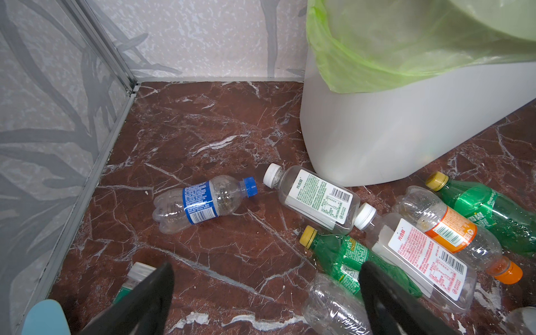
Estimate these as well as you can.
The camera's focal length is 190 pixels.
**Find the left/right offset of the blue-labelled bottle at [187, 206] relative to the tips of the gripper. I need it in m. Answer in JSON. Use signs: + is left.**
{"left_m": 0.114}

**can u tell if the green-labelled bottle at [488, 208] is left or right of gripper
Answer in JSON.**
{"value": "right"}

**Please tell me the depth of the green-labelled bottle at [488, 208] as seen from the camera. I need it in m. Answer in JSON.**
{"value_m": 0.281}

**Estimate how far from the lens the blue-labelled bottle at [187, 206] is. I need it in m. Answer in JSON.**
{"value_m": 0.277}

